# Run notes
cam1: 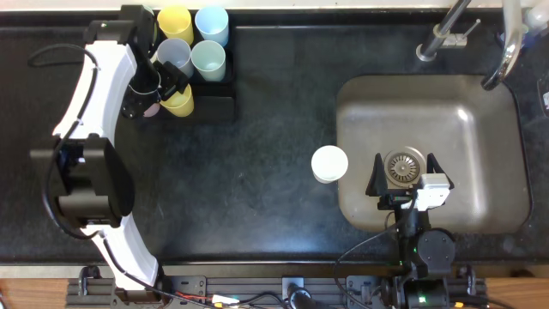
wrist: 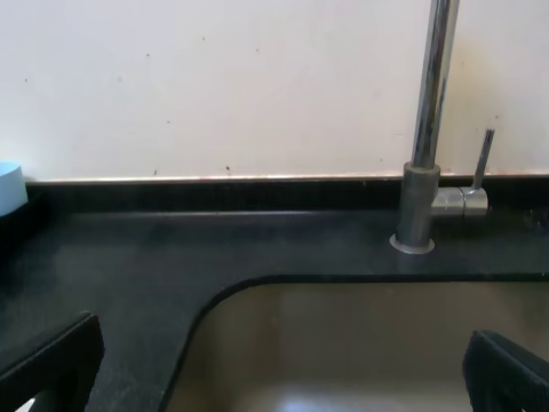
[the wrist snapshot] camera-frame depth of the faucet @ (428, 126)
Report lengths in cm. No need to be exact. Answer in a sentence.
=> The faucet @ (428, 126) is at a depth of 37 cm.
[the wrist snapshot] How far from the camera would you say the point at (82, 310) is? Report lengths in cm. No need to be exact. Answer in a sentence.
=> The camera is separated from the point at (82, 310) by 36 cm.
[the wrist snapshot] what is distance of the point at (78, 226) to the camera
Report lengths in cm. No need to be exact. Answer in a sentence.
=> The image puts the point at (78, 226) at a depth of 50 cm.
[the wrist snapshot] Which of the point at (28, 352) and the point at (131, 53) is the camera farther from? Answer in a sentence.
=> When the point at (28, 352) and the point at (131, 53) are compared by camera distance, the farther is the point at (131, 53).
